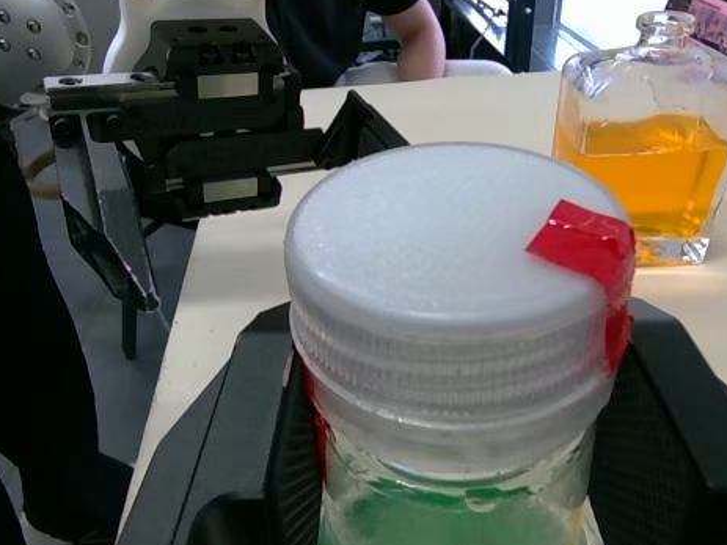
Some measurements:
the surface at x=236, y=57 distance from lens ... 17.8 cm.
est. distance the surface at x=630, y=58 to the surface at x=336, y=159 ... 21.5 cm.
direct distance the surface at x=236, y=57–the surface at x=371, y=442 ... 14.3 cm.
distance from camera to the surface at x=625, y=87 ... 32.4 cm.
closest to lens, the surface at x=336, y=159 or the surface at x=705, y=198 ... The surface at x=336, y=159.
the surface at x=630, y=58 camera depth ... 32.7 cm.
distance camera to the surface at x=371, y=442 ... 6.6 cm.
